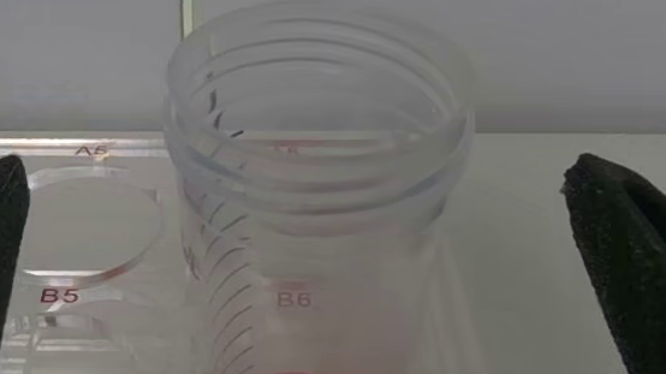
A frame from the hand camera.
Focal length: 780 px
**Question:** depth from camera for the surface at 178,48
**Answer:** 26.0 centimeters

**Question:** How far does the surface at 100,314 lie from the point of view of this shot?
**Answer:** 20.6 centimeters

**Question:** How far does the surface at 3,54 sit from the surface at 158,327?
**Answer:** 11.5 centimeters

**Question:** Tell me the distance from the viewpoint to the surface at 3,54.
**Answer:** 25.2 centimeters

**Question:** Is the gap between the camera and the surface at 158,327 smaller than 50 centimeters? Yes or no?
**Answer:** yes

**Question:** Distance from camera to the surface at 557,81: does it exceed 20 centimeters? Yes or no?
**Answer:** yes

